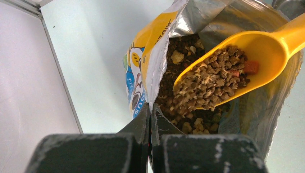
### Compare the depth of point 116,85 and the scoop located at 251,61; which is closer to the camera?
the scoop located at 251,61

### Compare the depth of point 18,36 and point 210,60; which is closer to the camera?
point 210,60

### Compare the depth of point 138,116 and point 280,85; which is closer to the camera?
point 138,116

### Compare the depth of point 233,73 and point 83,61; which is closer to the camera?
point 233,73

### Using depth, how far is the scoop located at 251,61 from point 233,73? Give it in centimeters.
2.2cm

